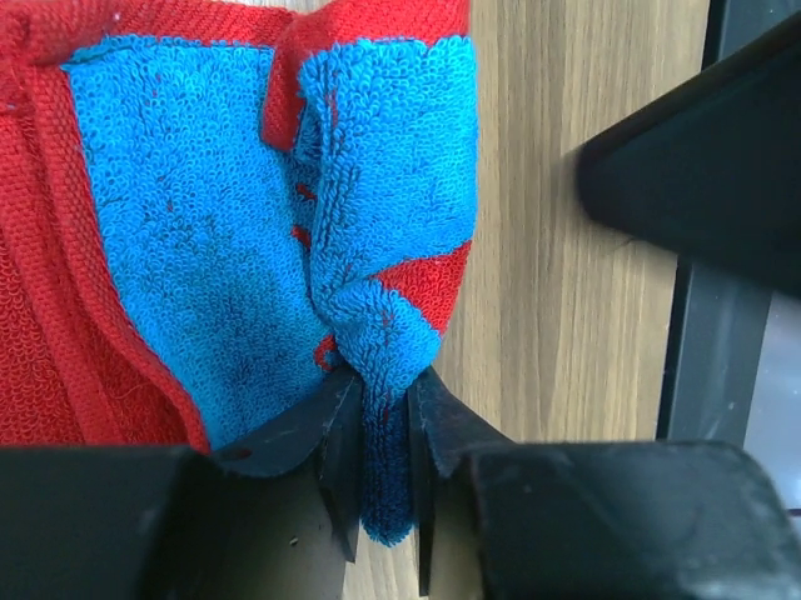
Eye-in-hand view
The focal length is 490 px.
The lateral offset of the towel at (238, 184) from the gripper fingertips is 1.2 inches left.
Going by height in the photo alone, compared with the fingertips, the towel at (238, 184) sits higher.
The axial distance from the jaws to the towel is 0.3 inches.
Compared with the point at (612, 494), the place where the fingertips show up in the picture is higher.
